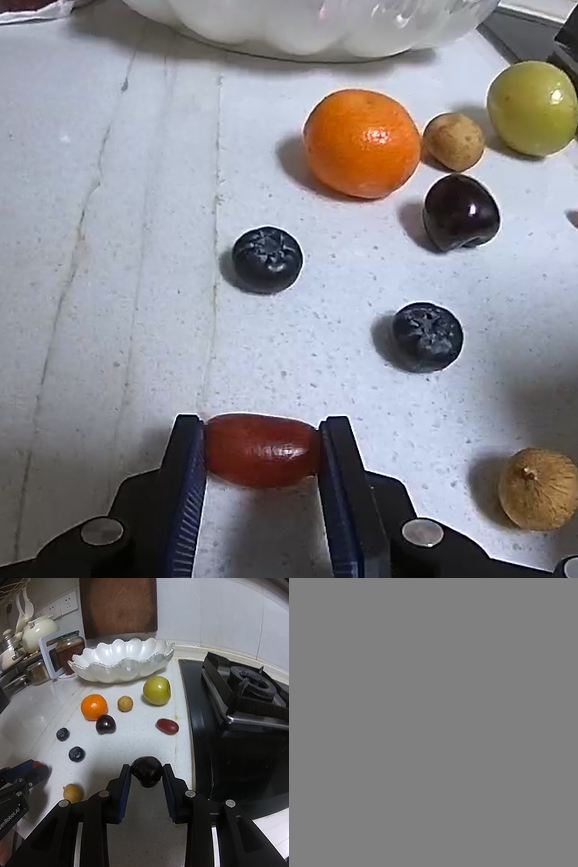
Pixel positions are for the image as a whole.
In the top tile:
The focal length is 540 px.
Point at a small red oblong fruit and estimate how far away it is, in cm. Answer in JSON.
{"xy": [264, 462], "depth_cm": 11.8}
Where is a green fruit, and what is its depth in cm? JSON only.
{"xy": [532, 109], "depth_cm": 22.0}
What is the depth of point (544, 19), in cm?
42.2
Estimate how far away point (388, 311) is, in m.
0.171
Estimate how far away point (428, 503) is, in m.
0.129
